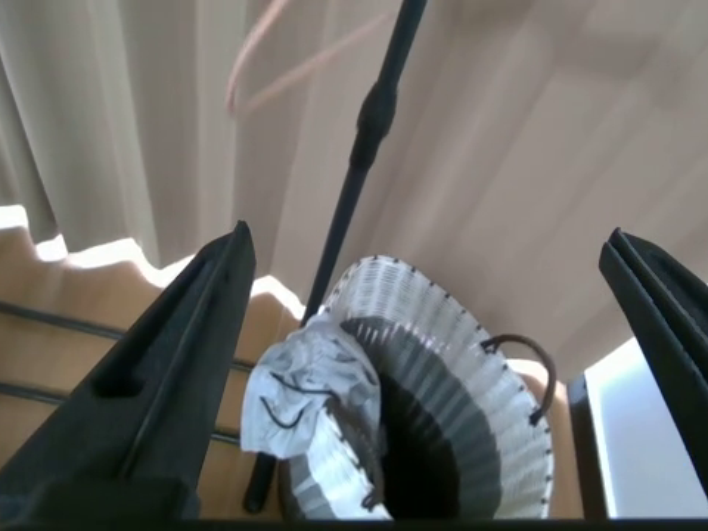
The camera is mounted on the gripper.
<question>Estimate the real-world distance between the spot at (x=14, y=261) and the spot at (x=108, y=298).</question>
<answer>roughly 20.8 cm</answer>
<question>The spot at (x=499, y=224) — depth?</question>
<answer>roughly 97.9 cm</answer>
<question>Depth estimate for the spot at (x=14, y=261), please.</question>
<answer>roughly 107.9 cm</answer>
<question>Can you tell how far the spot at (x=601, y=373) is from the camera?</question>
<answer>roughly 112.3 cm</answer>
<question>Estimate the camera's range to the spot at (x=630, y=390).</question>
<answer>roughly 102.0 cm</answer>
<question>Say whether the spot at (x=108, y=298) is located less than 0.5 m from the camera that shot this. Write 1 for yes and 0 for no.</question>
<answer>0</answer>
